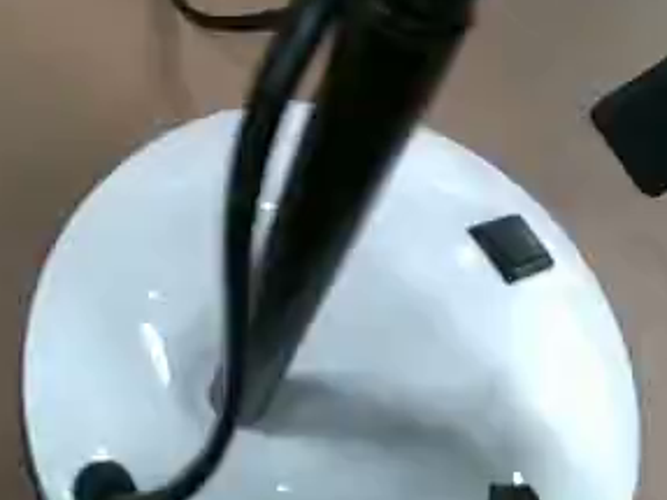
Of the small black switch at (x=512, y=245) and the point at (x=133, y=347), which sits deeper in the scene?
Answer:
the small black switch at (x=512, y=245)
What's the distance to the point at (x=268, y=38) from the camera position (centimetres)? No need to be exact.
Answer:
25cm
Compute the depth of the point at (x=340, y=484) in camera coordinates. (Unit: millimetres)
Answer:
188mm
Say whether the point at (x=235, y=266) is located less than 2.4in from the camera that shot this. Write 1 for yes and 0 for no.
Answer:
0
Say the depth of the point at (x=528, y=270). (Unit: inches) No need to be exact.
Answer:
9in
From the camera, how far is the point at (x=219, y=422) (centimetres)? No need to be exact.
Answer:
15cm
